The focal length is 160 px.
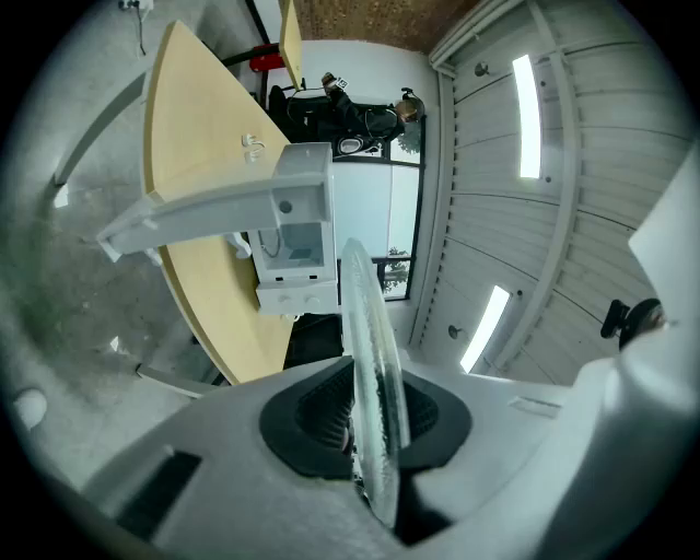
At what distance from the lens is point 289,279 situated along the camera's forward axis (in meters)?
0.469

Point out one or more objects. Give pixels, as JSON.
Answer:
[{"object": "plate", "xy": [373, 362]}]

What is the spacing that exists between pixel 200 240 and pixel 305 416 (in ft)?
1.118

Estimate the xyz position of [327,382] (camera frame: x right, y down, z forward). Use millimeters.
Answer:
(-12, 53, 75)

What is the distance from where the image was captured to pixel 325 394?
0.072 m

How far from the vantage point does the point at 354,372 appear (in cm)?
10.1

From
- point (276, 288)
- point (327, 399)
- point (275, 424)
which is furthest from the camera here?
point (276, 288)

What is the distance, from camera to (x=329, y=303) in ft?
1.625

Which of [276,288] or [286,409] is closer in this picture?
[286,409]

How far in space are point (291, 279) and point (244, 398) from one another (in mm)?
438

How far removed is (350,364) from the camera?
98mm

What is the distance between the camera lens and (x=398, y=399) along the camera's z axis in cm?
7.3

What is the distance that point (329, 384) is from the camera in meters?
0.077

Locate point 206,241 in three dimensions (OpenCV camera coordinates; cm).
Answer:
(-27.6, -7.1, 24.9)

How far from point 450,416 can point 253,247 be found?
502 millimetres

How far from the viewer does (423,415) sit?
0.197 ft

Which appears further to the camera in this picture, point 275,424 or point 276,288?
point 276,288

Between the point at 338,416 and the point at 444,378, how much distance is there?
6.4 cm
